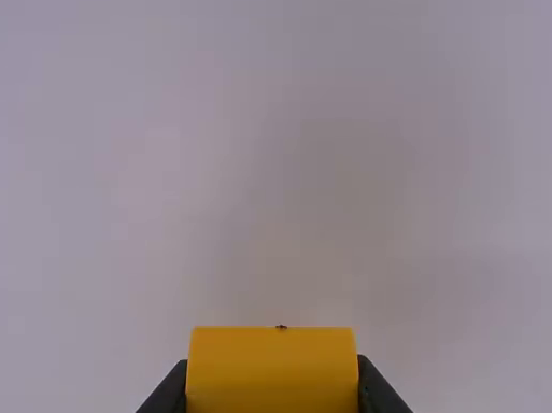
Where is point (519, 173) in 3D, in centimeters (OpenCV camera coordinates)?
(7.6, -1.0, 13.2)

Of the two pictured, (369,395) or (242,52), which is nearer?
(369,395)

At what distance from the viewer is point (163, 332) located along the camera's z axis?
143mm

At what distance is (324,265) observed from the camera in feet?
0.454

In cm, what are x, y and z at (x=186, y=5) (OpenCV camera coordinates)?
(-2.7, -6.0, 12.7)

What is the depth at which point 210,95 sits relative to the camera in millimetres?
131

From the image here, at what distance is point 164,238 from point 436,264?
0.293 feet

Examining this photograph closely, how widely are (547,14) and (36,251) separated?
0.175 meters

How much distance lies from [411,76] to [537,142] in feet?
0.144

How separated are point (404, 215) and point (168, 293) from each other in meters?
0.082

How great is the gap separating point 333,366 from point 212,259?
0.071 meters

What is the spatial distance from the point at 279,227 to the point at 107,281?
0.062 meters

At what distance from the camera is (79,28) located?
0.129 meters

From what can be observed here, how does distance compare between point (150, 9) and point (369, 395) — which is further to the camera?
point (150, 9)

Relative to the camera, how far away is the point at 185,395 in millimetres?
75

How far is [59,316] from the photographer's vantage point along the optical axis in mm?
143

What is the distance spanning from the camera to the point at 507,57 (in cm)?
12.8

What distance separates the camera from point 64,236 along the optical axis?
139 mm

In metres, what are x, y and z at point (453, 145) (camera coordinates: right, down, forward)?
(0.055, -0.019, 0.132)

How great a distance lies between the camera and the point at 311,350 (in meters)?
0.079
